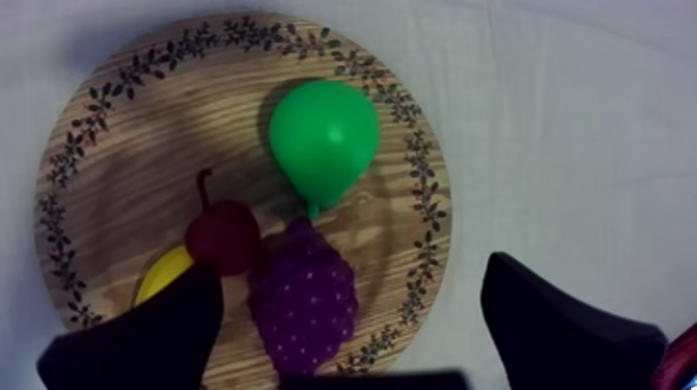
lens-to-wooden board at (114, 156) distance: 25 centimetres.
pixel (61, 94) depth: 23 centimetres.
pixel (605, 84) camera depth: 38 centimetres.
depth at pixel (270, 229): 29 centimetres.
the wooden board at (114, 156) to pixel (61, 94) dist: 7 centimetres.
pixel (310, 245) camera distance: 26 centimetres.
pixel (135, 300) depth (from camera): 27 centimetres.
lens-to-pixel (650, 83) distance: 41 centimetres.
